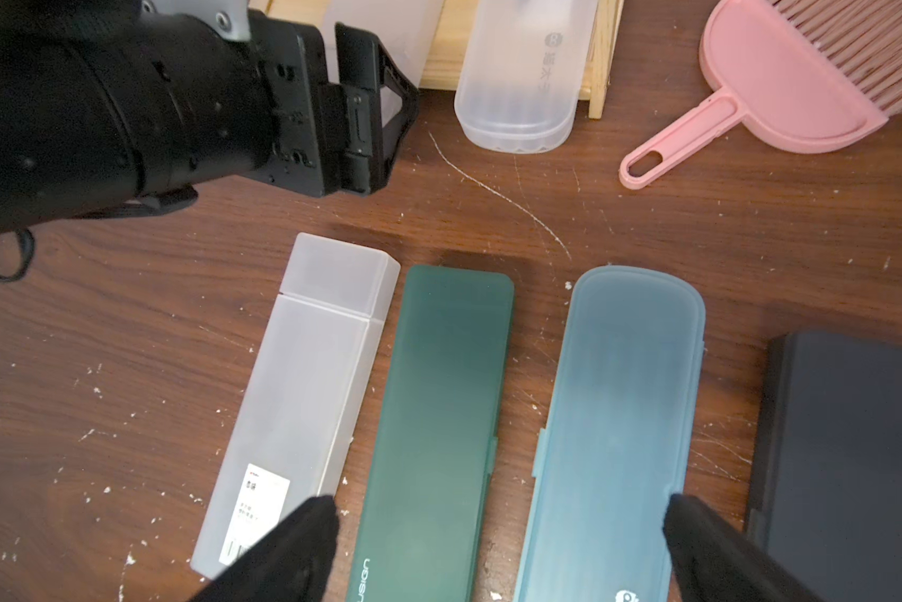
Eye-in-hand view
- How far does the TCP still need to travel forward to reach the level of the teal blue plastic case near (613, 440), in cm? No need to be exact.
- 9 centimetres
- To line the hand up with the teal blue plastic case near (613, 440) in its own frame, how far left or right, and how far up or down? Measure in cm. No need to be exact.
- 7 centimetres to the right; 6 centimetres down
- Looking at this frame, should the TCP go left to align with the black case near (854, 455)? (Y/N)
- N
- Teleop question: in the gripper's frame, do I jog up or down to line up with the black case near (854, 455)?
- Down
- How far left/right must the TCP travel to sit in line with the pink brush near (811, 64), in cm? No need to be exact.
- 20 centimetres to the right
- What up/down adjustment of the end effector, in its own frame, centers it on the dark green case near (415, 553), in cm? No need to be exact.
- 11 centimetres down
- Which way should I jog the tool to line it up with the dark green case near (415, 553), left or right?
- Left
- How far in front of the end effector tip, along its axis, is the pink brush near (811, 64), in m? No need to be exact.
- 0.21 metres
